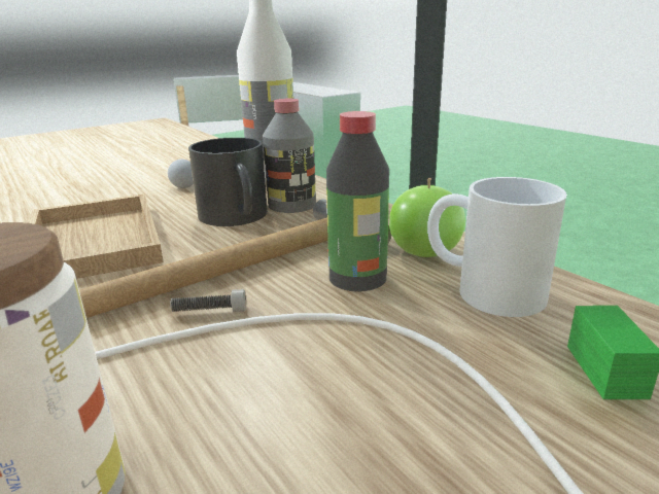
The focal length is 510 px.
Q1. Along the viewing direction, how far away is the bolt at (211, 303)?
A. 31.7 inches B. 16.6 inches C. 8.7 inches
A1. B

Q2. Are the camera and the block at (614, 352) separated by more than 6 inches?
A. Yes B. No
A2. A

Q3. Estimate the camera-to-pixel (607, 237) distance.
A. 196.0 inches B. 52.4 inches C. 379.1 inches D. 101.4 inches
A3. D

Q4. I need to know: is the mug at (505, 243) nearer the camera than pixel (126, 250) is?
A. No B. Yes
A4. B

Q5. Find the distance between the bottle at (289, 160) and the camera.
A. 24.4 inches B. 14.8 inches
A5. A

